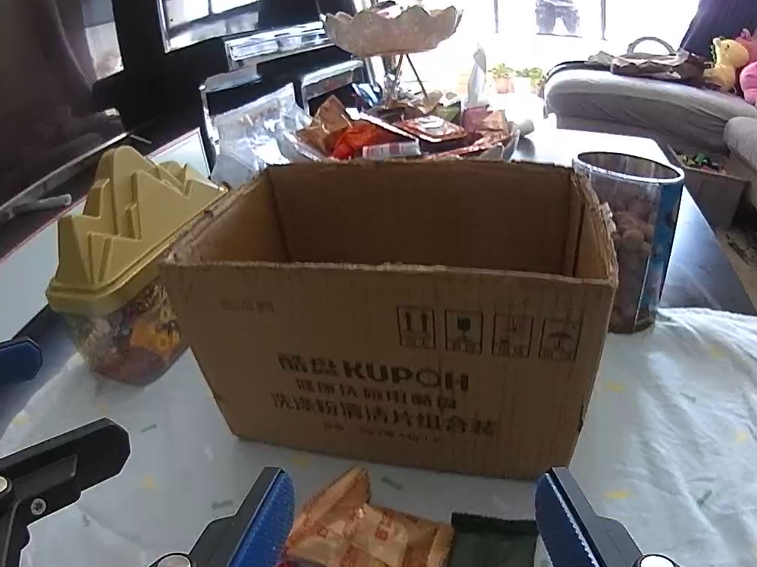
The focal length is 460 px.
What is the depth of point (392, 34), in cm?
47.5
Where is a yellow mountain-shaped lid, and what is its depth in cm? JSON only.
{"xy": [139, 203], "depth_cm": 34.1}
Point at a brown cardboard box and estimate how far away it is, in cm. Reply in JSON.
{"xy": [385, 311], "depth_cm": 20.5}
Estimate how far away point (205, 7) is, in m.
1.430
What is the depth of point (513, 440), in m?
0.248
